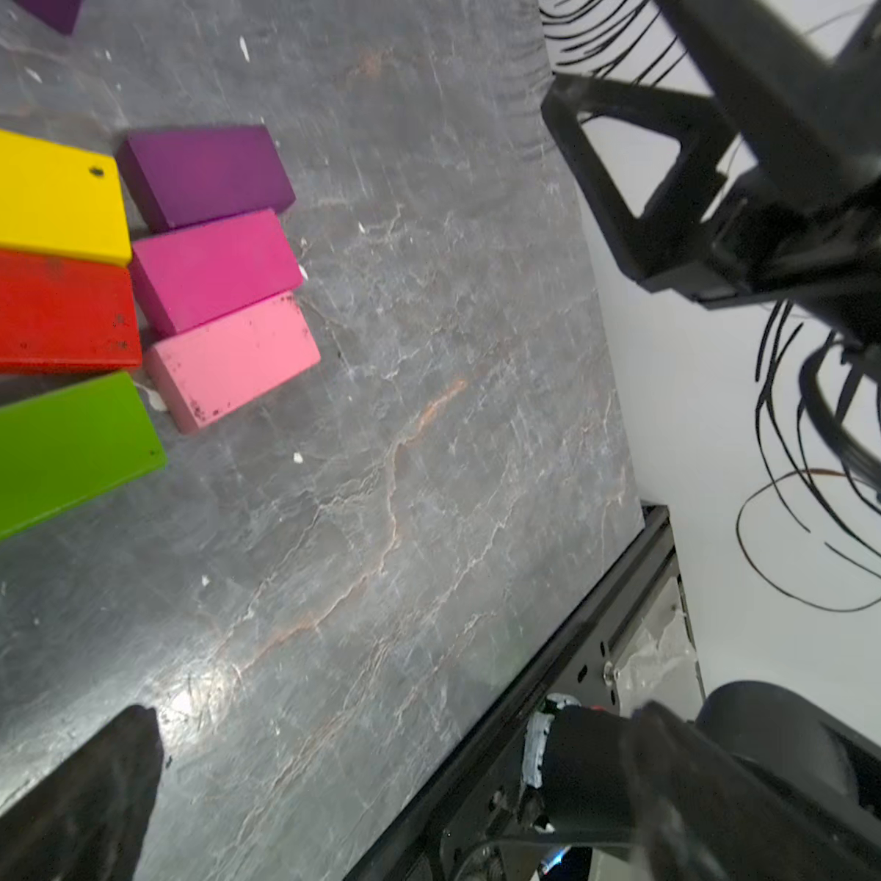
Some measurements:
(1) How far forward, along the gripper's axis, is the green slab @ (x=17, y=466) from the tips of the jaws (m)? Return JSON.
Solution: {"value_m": 0.050}
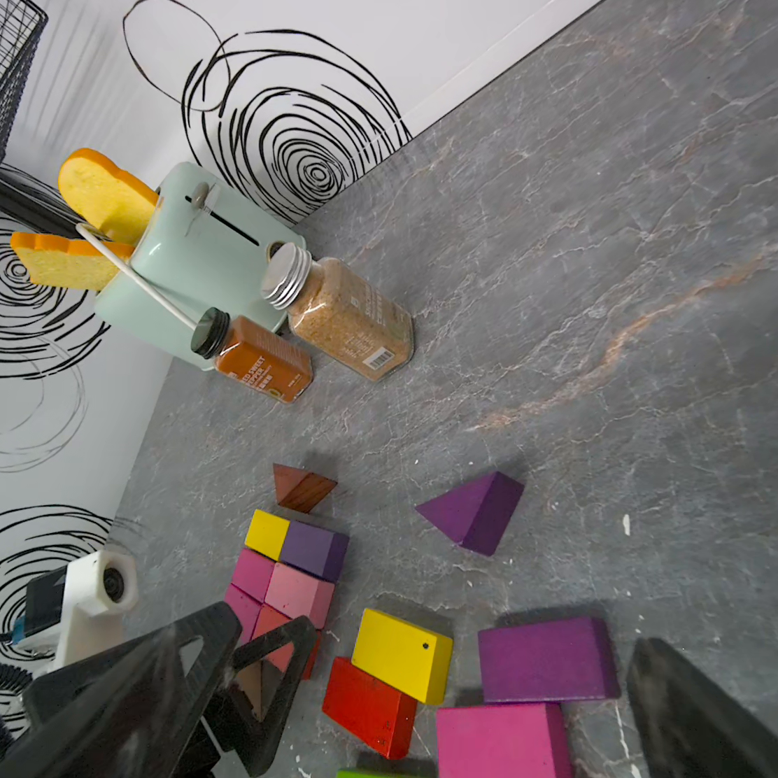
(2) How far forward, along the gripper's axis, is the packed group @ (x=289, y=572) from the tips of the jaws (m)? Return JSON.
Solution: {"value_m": 0.197}
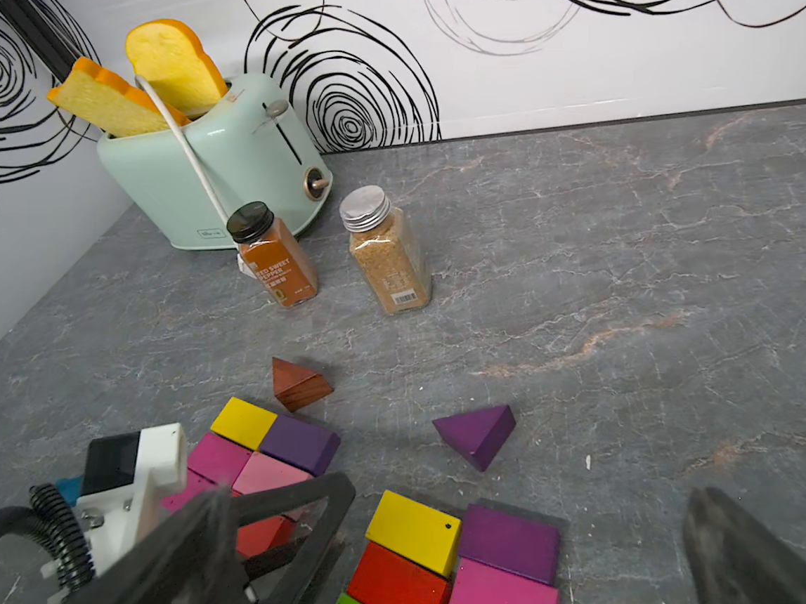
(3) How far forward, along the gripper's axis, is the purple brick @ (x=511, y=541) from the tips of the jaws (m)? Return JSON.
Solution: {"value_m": 0.121}
